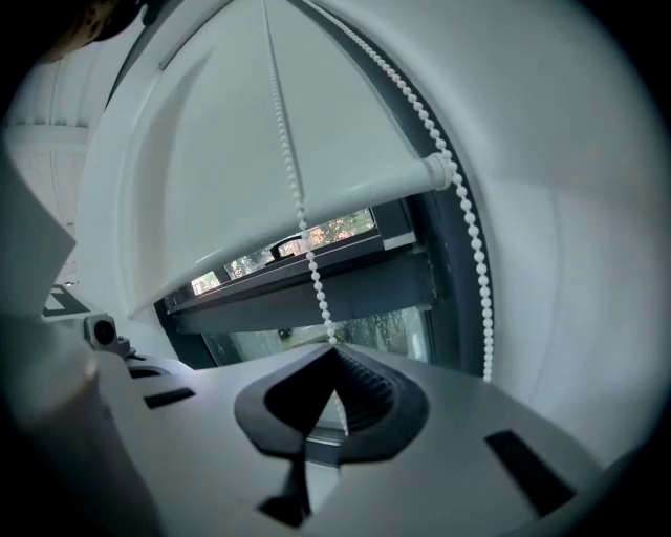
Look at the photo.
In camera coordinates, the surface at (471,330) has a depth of 10.7cm.
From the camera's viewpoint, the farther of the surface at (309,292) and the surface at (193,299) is the surface at (193,299).
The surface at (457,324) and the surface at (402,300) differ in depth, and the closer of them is the surface at (457,324).
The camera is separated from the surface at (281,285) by 21.3cm.
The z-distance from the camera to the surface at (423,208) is 12.9cm.
